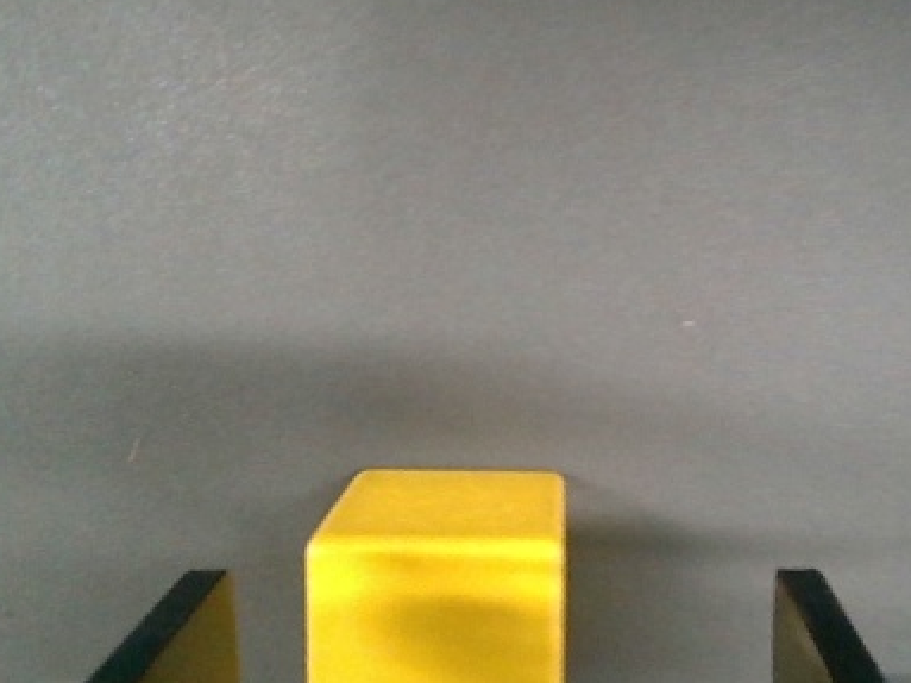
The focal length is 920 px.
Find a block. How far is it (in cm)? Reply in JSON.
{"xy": [438, 627], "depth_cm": 17.5}
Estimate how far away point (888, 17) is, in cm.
22.0
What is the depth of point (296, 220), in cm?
22.4
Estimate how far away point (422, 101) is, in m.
0.222
